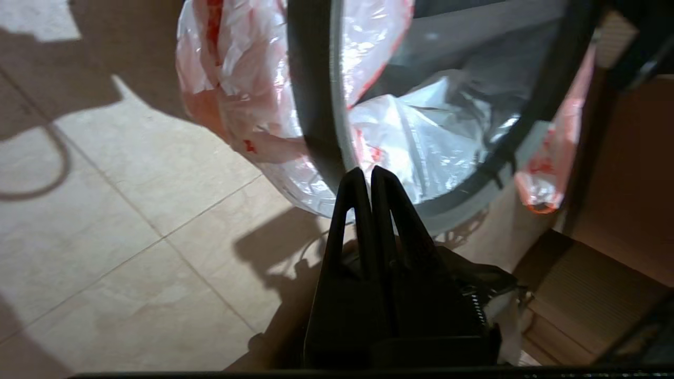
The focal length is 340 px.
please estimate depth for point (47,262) About 387 mm.
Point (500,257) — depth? Roughly 1127 mm.
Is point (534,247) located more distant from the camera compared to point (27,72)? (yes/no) Yes
